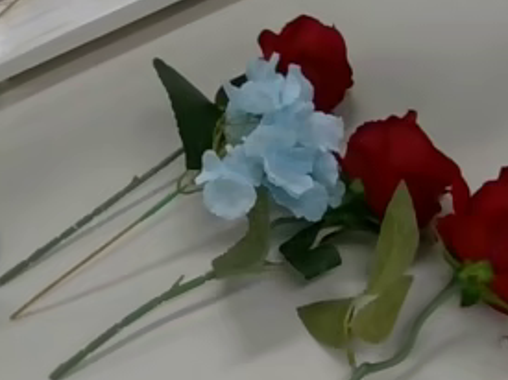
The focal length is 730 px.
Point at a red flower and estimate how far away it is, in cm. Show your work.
Position in the image: (375, 155)
Endpoints: (366, 197), (435, 147)
Span in the image = √((435 − 366)² + (197 − 147)²) = 85 px
Physical span ≈ 5.4 cm
Depth = focal length × physical span / span in the image = 730 × 5.4 / 85 = 46.4 cm
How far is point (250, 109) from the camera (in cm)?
47.3
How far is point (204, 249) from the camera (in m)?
0.543
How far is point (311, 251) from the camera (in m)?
0.481
